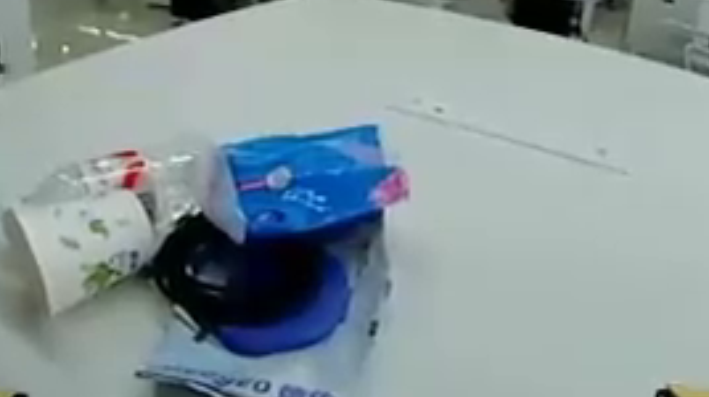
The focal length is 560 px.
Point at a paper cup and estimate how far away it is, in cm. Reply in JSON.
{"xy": [83, 247], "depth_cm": 29.3}
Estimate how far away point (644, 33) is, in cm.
275.5
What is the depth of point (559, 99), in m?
0.75
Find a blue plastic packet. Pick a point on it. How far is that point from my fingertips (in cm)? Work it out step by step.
Where the fingertips would meet: pixel (386, 388), depth ≈ 12.8 cm
Blue plastic packet: pixel (284, 183), depth ≈ 35.5 cm
Ahead = object depth − fingertip depth = 35.5 − 12.8 = 22.7 cm
Right of the fingertips ≈ -4.6 cm
Down from the fingertips ≈ -4.0 cm
Total distance = √(ahead² + right² + down²) = √(22.7² + (-4.6)² + (-4.0)²) = 23.5 cm
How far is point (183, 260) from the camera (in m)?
0.35
